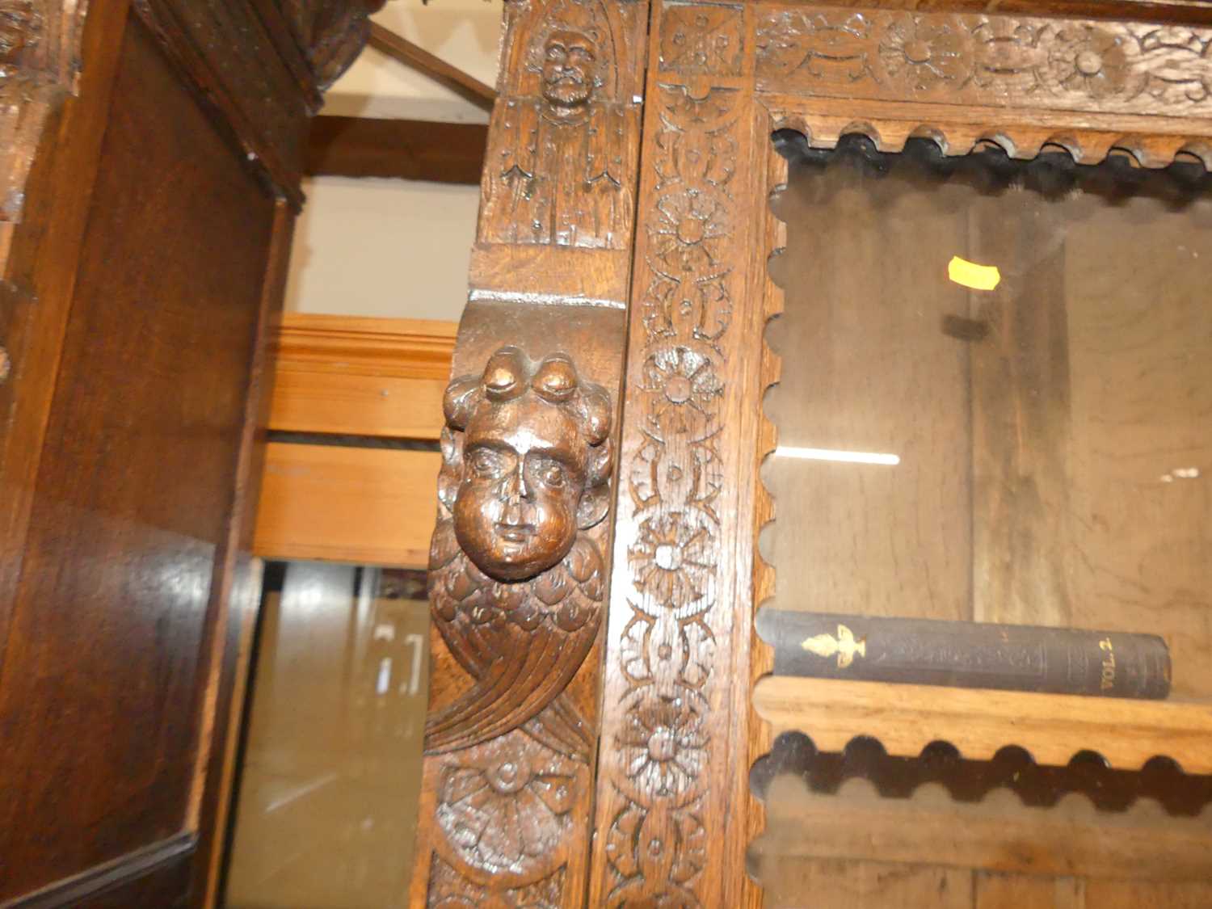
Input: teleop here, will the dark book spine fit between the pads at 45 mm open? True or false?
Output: True.
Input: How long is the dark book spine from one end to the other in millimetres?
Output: 220
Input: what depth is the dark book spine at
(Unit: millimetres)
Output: 728
